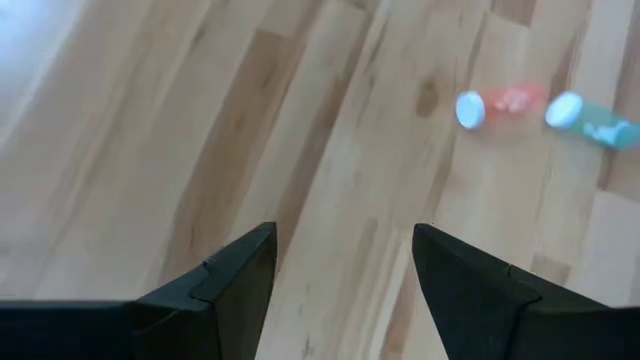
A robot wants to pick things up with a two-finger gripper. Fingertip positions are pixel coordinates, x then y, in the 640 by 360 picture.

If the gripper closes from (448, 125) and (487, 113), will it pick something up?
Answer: Yes

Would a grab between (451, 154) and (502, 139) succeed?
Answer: No

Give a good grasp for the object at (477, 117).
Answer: [[440, 118], [491, 106]]

